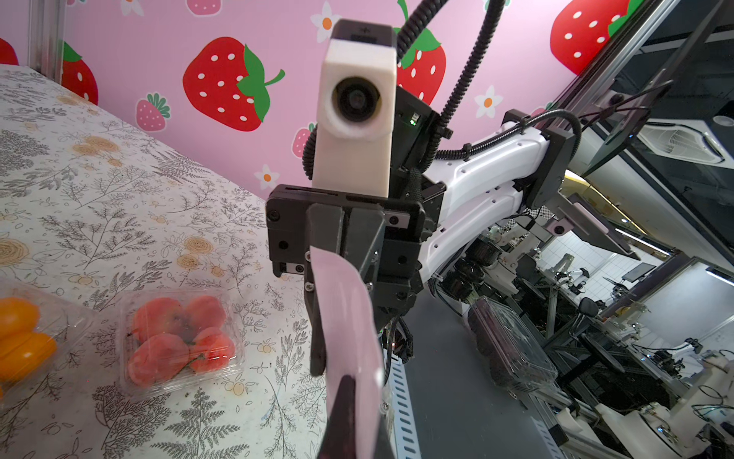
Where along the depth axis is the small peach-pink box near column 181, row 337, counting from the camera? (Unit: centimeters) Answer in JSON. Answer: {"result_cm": 23.7}
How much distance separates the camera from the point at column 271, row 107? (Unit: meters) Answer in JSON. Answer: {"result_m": 0.569}
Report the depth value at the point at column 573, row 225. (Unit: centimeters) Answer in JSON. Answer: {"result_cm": 59.5}
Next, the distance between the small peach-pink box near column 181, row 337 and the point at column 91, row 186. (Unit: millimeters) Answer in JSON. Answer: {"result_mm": 298}
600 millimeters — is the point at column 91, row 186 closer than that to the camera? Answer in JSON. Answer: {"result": true}
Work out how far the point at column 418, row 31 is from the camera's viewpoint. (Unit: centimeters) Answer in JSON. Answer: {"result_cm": 14.9}
